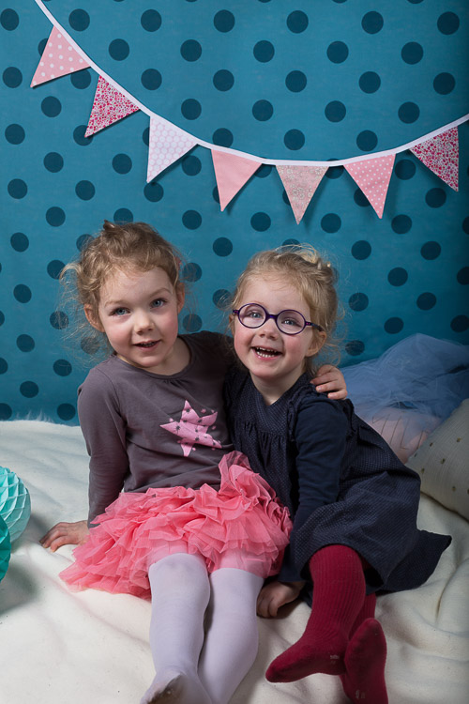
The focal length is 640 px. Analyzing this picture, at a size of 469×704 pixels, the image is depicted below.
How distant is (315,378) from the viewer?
1.21 meters

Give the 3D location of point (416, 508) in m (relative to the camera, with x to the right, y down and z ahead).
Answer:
(0.32, 0.28, 1.14)

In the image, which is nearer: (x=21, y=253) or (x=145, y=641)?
(x=145, y=641)

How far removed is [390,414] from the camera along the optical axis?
1.68 m

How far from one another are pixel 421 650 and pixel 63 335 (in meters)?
1.35

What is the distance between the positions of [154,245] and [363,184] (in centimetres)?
83

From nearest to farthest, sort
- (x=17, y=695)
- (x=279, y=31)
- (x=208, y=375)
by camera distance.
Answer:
(x=17, y=695) < (x=208, y=375) < (x=279, y=31)

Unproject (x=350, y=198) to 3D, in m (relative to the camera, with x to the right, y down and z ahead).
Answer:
(0.33, -0.44, 1.83)

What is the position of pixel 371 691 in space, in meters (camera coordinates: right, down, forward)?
(0.18, 0.45, 0.85)

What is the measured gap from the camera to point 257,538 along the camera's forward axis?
108cm

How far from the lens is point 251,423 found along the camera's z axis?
1.21m

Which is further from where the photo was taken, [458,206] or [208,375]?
[458,206]

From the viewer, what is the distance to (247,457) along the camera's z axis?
1.23m

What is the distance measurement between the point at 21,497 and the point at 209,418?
1.32ft

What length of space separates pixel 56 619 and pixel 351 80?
150 cm

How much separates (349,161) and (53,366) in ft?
3.54

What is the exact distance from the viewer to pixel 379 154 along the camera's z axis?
179 cm

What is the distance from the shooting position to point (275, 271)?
1189 millimetres

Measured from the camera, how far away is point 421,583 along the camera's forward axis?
120 cm

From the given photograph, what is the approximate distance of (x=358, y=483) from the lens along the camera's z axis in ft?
3.75

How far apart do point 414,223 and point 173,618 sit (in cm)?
134

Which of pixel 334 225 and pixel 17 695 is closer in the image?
pixel 17 695

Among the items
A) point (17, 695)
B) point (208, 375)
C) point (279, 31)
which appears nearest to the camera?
point (17, 695)
